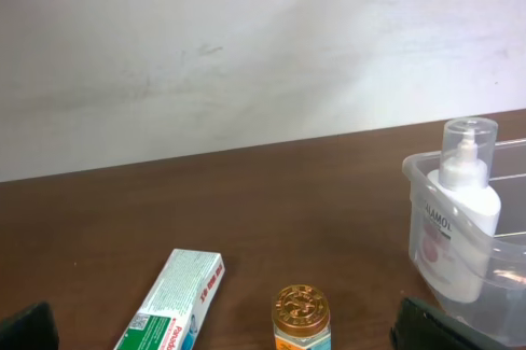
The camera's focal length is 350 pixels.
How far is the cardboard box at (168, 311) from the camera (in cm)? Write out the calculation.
Physical size ≈ 5.2 cm
Endpoints: (143, 301), (201, 325)
Size in pixels = √((201 − 143)² + (325 − 301)²) = 63 px
Distance = focal length × physical size ÷ size in pixels = 350 × 5.2 ÷ 63 = 28.9 cm
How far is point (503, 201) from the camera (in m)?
0.312
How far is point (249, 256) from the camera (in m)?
0.370
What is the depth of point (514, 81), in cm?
56.0
